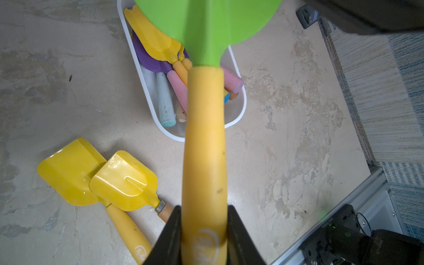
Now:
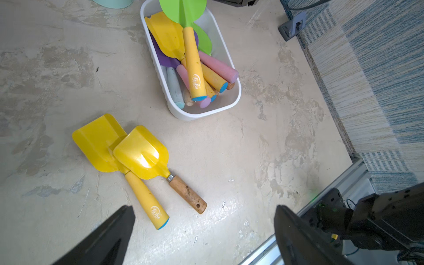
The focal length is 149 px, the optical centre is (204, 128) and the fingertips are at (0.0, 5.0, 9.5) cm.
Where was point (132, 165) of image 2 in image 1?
[113, 197]
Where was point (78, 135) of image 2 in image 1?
[45, 167]
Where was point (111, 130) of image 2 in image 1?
[88, 156]
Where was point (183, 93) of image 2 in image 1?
[174, 107]
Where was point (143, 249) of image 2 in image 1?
out of view
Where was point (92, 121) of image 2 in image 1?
[64, 147]
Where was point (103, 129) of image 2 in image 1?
[76, 156]
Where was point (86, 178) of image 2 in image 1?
[61, 212]
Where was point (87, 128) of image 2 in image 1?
[58, 157]
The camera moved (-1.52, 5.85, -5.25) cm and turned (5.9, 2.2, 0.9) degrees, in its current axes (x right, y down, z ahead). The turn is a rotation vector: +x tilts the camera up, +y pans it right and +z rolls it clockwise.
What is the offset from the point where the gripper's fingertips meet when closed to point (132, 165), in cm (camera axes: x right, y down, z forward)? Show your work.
In image 1: (113, 197)
Lens distortion: small
Corrected for the turn = (113, 197) rotated by (-5.9, -2.2, -0.9) degrees = (101, 220)
Shift in y = 220 - 165 = 55 px
Pixels from centre = 220 - 128 = 92 px
Depth = (focal length * move down - pixels from centre * move ahead) / shift = (149 * 5.85 - 92 * (-5.25)) / 55 = (871.65 - (-483)) / 55 = 1354.65 / 55 = 24.6 cm
Right of the camera: about -12.1 cm
Down from the camera: about 5.8 cm
Offset = (right, down, depth) - fingertips = (-12.1, 5.8, 24.6) - (0.0, 5.0, 9.5) = (-12.1, 0.8, 15.1) cm
Between the fingers? no
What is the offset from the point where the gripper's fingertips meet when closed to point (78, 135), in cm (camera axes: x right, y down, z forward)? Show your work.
In image 1: (45, 167)
Lens distortion: small
Corrected for the turn = (45, 167) rotated by (-5.9, -2.2, -0.9) degrees = (27, 189)
Shift in y = 189 - 135 = 54 px
Pixels from centre = 189 - 128 = 61 px
Depth = (focal length * move down - pixels from centre * move ahead) / shift = (149 * 5.85 - 61 * (-5.25)) / 54 = (871.65 - (-320.25)) / 54 = 1191.9 / 54 = 22.1 cm
Right of the camera: about -18.9 cm
Down from the camera: about 1.0 cm
Offset = (right, down, depth) - fingertips = (-18.9, 1.0, 22.1) - (0.0, 5.0, 9.5) = (-18.9, -4.0, 12.6) cm
Between the fingers? no
